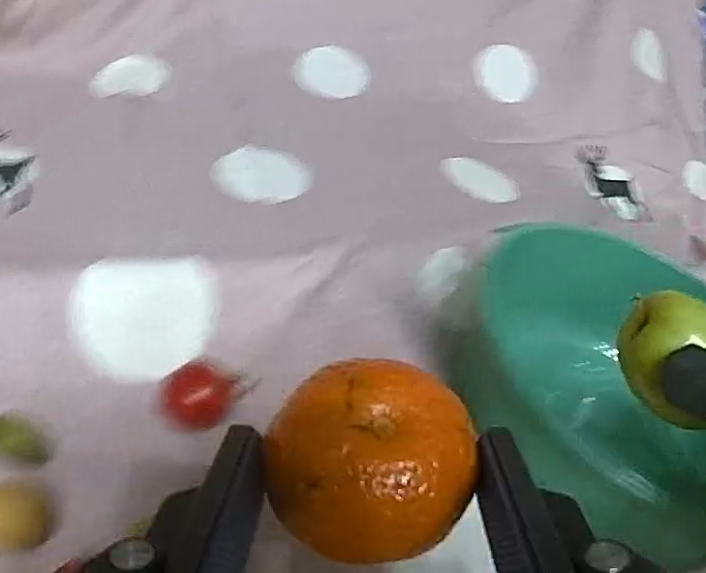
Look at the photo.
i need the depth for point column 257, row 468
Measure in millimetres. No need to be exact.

110

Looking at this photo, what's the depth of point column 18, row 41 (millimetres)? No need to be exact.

463

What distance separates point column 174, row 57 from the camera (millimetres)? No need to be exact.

513

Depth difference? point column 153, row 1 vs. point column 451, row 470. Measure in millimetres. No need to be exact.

400

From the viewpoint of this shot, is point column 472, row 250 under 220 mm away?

No.

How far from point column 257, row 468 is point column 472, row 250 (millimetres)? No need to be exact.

327

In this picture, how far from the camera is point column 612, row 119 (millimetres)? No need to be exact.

623

